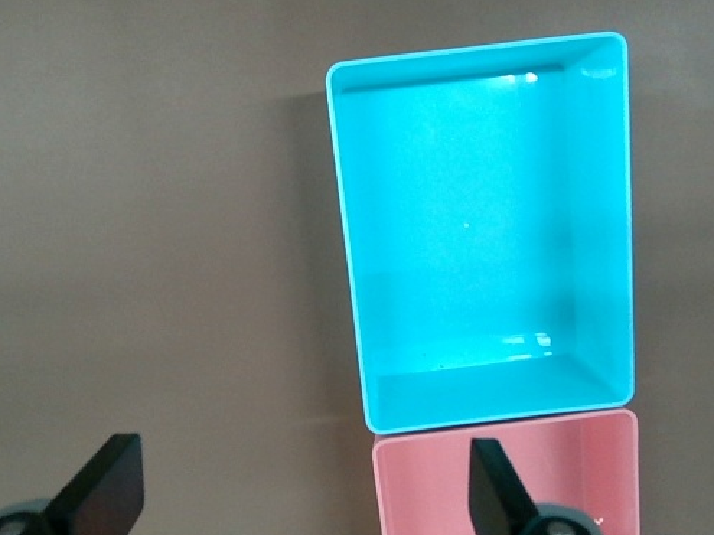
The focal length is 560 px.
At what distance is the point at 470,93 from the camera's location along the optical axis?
534mm

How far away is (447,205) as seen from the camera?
1.827 ft

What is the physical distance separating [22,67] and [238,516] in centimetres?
51.4

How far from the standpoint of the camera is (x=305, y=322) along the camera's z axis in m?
0.58

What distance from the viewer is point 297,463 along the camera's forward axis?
0.61 meters

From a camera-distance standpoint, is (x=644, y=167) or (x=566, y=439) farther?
(x=566, y=439)

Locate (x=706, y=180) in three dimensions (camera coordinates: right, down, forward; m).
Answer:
(0.351, -0.087, 0.560)

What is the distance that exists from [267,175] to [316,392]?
233 millimetres

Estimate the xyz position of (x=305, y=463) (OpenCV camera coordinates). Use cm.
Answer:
(-5.7, 21.2, 61.1)

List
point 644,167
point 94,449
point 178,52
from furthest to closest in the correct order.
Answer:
1. point 94,449
2. point 644,167
3. point 178,52

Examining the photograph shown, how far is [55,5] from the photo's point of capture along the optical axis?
505 mm

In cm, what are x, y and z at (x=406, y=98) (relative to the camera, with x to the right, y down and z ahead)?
(4.7, -16.3, 53.3)

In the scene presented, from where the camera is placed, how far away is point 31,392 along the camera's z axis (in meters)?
0.58

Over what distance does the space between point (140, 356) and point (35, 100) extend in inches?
10.76

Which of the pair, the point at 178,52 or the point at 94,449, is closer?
the point at 178,52

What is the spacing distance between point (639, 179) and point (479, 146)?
166 mm

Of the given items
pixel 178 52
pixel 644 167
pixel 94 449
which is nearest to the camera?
pixel 178 52

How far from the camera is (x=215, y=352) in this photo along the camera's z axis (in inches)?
22.87

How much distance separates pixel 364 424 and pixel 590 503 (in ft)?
0.86

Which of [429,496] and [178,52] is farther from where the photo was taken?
[429,496]

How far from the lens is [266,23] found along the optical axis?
0.52 metres

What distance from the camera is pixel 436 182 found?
1.809 ft

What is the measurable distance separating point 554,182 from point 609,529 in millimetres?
362
